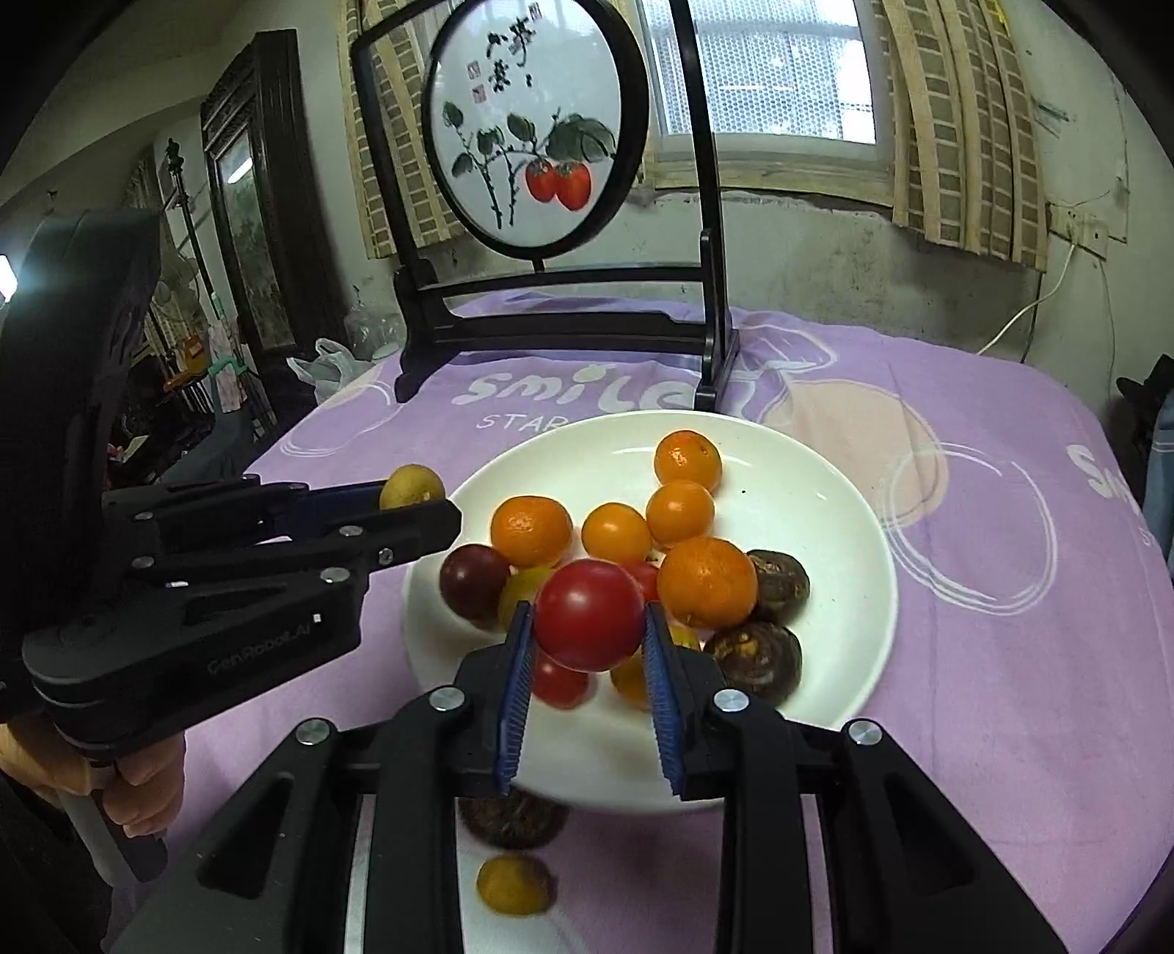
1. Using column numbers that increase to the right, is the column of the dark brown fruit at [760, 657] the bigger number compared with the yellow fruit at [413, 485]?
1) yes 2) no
1
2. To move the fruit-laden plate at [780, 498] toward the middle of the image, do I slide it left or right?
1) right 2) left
2
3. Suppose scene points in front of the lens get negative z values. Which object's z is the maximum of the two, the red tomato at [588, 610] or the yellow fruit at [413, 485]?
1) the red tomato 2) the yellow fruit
1
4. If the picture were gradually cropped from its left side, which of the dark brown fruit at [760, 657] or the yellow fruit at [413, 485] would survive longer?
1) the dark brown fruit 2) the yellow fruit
1
